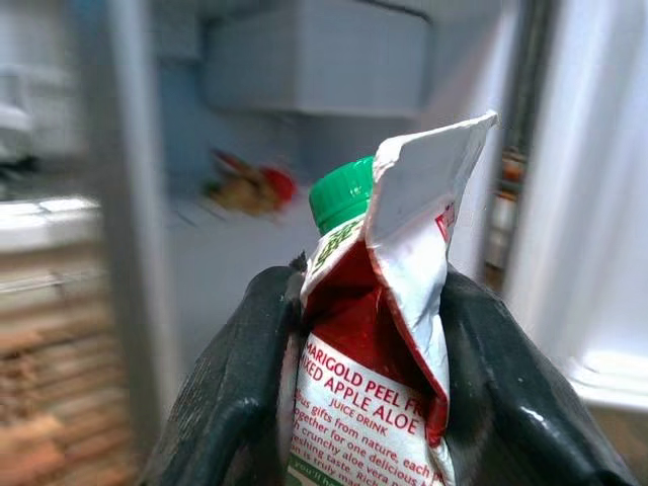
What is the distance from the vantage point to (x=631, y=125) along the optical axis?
357 mm

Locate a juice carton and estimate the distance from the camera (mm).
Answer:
(381,333), 69 mm

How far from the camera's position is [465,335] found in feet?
0.215

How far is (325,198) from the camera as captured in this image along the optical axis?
86mm

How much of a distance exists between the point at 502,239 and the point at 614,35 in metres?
0.188

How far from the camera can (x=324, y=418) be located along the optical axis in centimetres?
7.2

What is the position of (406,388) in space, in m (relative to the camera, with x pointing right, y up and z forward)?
(0.013, -0.024, 0.068)

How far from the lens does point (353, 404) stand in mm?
70

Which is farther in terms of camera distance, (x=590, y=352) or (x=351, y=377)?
(x=590, y=352)

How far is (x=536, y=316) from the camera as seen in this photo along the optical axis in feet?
1.307

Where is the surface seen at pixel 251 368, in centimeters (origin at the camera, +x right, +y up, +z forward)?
(-1.1, -1.8, 6.1)

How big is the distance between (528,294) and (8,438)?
0.529 m

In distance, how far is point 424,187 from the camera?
0.067 m

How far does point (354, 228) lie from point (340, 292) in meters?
0.012

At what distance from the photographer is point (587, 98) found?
1.070 feet

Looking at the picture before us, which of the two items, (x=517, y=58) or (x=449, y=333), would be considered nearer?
(x=449, y=333)
